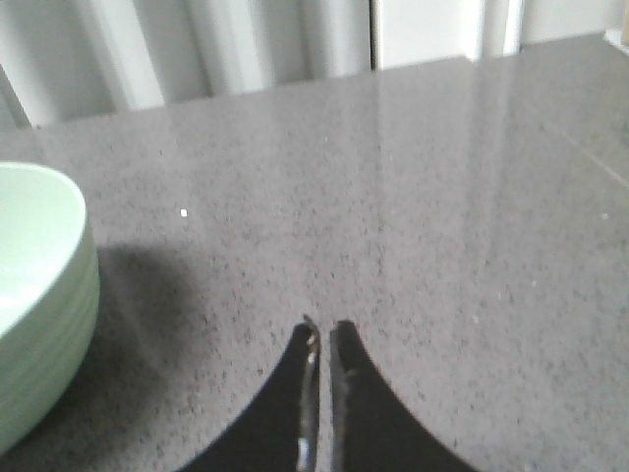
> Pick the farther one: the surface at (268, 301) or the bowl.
the surface at (268, 301)
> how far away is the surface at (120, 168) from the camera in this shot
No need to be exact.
around 49 cm
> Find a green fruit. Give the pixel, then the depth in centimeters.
not visible
